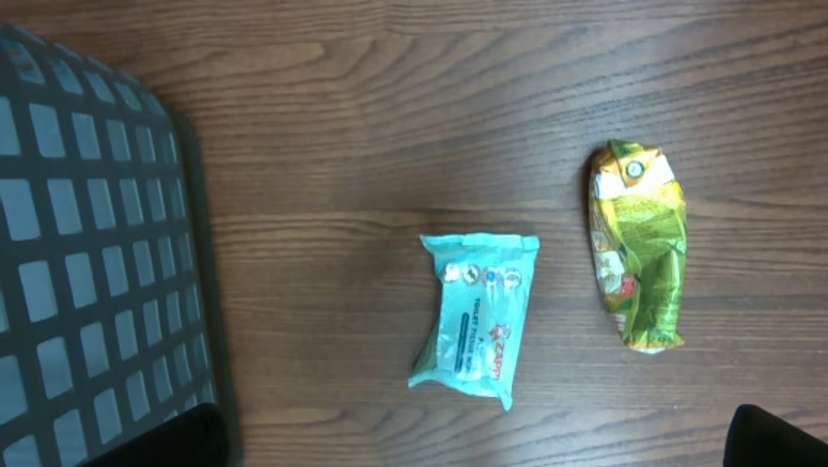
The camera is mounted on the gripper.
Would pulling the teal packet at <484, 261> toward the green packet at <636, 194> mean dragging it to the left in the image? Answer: No.
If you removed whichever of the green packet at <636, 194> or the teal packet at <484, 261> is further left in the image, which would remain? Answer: The green packet.
